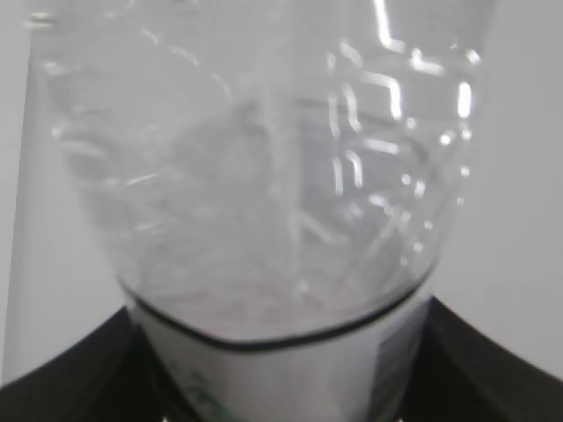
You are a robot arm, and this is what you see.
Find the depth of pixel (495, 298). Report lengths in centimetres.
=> 34.0 cm or so.
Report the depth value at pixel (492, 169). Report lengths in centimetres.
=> 36.3 cm, roughly.
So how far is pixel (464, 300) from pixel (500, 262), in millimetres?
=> Best guess: 41 mm.
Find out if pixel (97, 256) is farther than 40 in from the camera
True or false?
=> False.
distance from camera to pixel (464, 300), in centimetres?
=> 34.7 cm from the camera.
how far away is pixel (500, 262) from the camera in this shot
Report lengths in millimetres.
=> Estimated at 344 mm.
